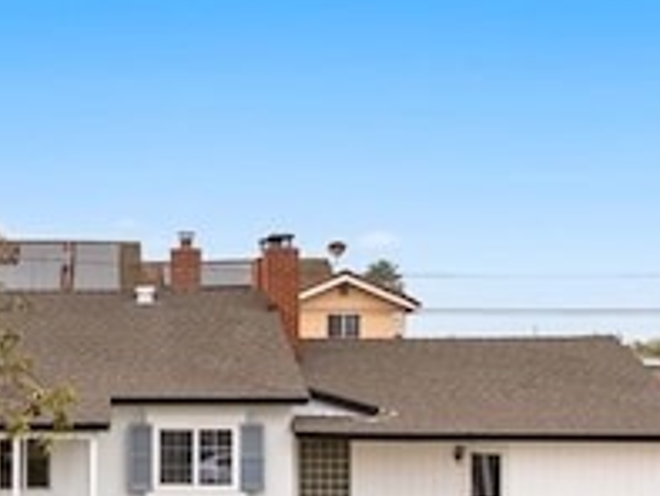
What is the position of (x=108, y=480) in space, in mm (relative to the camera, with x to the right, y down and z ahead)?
(-3280, 3499, 18141)

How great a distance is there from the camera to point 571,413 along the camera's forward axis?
1976 centimetres

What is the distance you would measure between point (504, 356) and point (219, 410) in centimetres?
591

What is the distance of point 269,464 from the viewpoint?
18.5m

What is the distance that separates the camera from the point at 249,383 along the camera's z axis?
18.6 m

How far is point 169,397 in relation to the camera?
59.2ft

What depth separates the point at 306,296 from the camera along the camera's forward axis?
151ft

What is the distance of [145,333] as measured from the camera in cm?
2043

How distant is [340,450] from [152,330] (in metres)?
3.74

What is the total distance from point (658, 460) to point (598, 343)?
354 cm

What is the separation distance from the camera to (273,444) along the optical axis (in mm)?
18567

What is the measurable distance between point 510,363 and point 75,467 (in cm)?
782

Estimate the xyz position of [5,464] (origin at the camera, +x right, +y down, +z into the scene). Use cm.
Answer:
(-483, 324, 1786)

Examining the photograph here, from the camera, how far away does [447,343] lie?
74.1ft

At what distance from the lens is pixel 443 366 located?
70.7 ft

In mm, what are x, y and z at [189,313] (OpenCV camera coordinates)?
(-2427, 1126, 21369)
